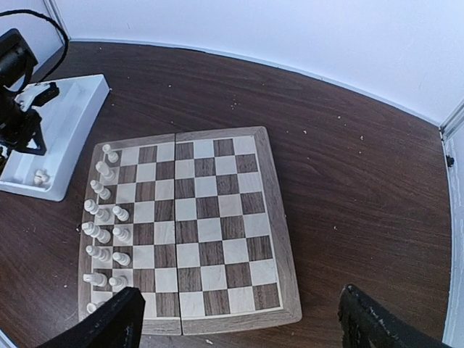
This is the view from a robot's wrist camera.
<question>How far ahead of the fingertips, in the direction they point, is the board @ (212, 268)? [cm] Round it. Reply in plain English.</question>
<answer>To be level with the board, the gripper must still advance 15 centimetres.</answer>
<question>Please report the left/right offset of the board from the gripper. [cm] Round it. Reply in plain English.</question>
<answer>With respect to the gripper tips, the lateral displacement of the board is 3 centimetres left.</answer>
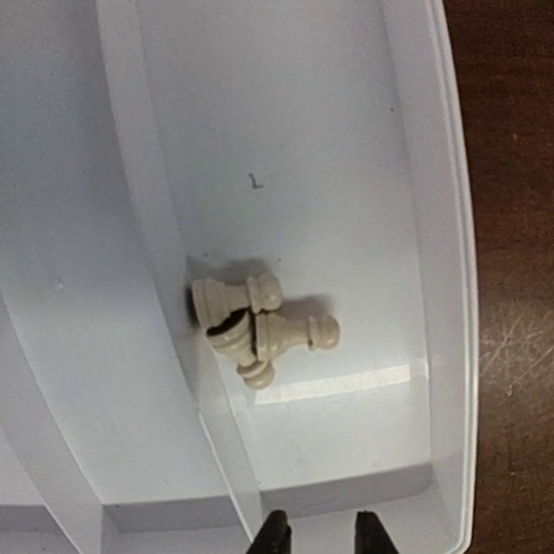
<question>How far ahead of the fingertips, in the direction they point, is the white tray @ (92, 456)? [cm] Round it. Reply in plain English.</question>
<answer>To be level with the white tray, the gripper must still advance 6 centimetres.</answer>
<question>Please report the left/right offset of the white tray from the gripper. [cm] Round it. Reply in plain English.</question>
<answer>With respect to the gripper tips, the lateral displacement of the white tray is 10 centimetres left.</answer>
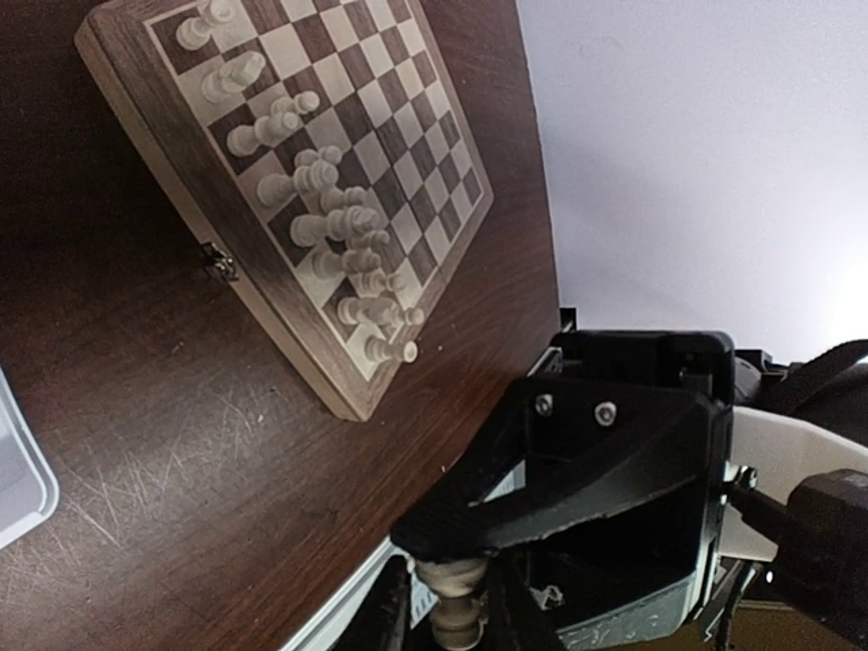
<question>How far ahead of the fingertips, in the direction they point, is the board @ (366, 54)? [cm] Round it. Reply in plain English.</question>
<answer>To be level with the board, the gripper must still advance 27 centimetres.</answer>
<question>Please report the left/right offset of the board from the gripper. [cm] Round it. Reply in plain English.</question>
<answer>With respect to the gripper tips, the lateral displacement of the board is 6 centimetres left.</answer>
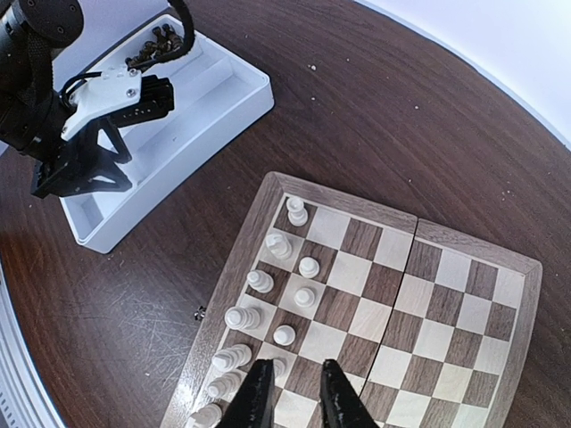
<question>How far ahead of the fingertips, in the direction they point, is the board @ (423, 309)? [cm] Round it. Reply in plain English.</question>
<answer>To be level with the board @ (423, 309), the gripper must still advance 11 centimetres.</answer>
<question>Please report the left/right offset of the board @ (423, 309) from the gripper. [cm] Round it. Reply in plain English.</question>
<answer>With respect to the gripper tips, the lateral displacement of the board @ (423, 309) is 11 centimetres right.</answer>
